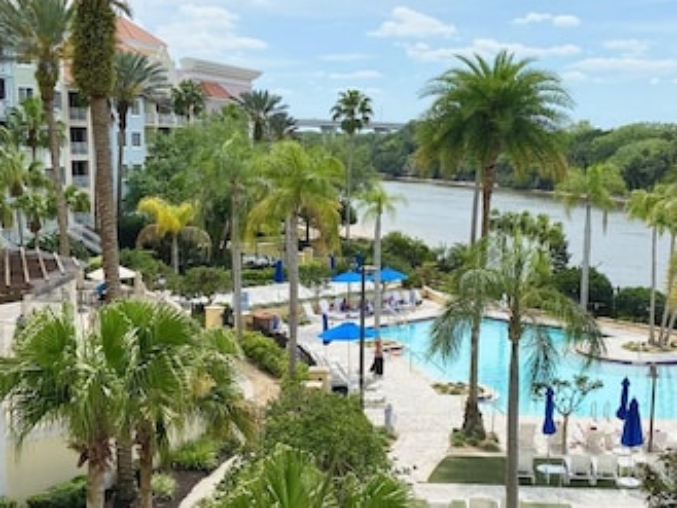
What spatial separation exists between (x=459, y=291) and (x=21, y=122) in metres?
35.5

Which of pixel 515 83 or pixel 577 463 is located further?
pixel 515 83

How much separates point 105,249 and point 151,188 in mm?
35551

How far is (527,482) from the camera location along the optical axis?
2183 cm

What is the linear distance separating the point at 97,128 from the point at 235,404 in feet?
31.9

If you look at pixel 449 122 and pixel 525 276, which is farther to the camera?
pixel 449 122

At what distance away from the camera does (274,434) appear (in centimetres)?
1455

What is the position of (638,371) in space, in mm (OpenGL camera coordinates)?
(10673, -4163, -32941)

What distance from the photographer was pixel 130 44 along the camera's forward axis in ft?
232

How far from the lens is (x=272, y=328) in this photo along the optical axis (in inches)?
1378

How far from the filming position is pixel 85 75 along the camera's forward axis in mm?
18380

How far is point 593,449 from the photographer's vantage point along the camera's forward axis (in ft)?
75.1

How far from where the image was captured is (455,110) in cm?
2653

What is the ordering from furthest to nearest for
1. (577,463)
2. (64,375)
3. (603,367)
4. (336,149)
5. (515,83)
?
(336,149) → (603,367) → (515,83) → (577,463) → (64,375)

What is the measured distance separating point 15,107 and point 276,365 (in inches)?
1187

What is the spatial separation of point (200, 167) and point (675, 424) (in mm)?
18266

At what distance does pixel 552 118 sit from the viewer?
2642 centimetres

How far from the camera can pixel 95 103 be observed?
18680 millimetres

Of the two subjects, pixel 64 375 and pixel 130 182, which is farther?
pixel 130 182

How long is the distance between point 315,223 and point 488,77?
7.14 m

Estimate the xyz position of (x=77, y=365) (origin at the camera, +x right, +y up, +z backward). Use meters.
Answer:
(-2.19, -0.94, -8.12)

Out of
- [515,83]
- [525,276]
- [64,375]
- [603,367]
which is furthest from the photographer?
[603,367]

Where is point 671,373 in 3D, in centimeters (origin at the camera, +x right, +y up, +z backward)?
(1190, -425, -3301)
